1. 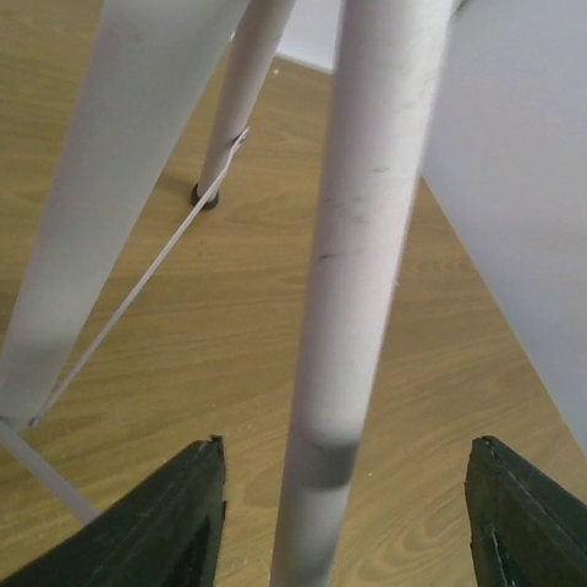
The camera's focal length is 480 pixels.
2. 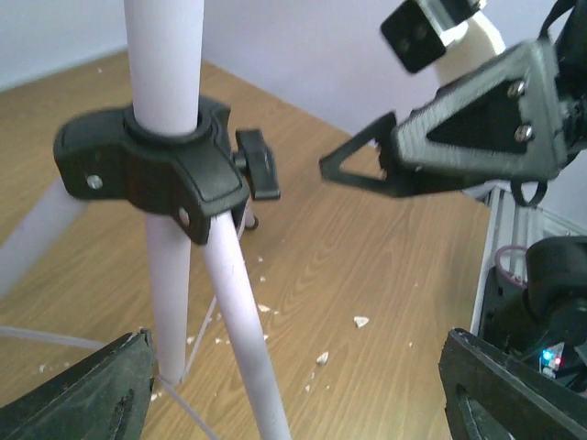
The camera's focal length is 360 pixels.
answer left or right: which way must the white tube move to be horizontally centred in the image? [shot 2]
right
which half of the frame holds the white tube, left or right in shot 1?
right
